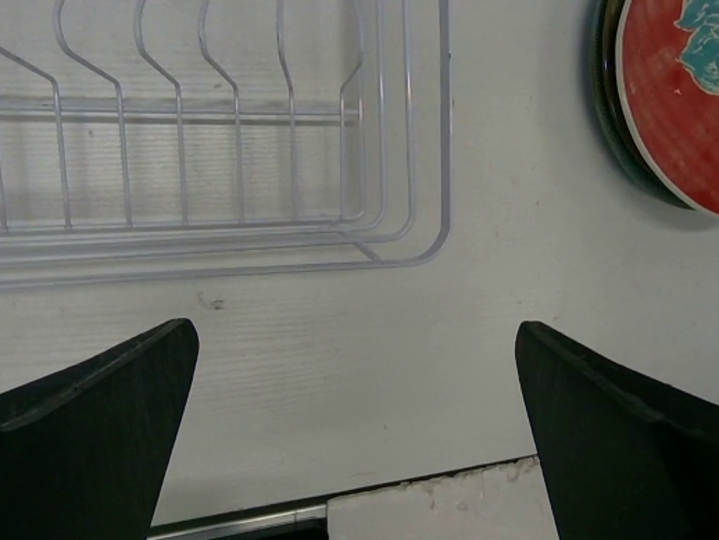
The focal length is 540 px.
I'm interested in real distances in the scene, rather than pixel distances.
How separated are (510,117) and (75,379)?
0.338 m

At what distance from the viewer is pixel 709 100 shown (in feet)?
1.238

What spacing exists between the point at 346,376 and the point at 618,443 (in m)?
0.283

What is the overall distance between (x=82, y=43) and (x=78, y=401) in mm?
270

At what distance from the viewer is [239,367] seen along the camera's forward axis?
342mm

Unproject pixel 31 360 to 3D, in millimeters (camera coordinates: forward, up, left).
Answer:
(308, -51, 184)

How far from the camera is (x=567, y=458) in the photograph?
0.361 ft

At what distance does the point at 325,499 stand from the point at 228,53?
293 millimetres

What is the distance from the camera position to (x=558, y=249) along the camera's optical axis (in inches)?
15.59

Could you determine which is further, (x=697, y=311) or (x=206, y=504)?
(x=697, y=311)

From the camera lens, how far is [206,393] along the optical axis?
0.338m

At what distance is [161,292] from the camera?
32.3 centimetres

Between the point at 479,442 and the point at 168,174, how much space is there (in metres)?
0.282

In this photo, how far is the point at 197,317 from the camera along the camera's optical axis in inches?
13.03

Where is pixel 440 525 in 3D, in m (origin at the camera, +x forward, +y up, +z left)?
(0.396, -0.188, -0.060)

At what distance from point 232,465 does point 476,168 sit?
0.254 m

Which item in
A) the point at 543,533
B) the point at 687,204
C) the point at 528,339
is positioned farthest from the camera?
the point at 543,533

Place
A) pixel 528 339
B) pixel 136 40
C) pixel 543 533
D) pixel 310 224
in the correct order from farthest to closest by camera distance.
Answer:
pixel 543 533 > pixel 310 224 > pixel 136 40 > pixel 528 339

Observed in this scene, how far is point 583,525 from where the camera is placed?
10.2 centimetres

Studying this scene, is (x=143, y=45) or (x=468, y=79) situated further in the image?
(x=468, y=79)

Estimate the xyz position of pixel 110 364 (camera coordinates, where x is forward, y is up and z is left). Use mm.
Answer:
(109, -19, 49)

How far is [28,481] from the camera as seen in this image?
80mm

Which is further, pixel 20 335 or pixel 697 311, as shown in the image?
pixel 697 311
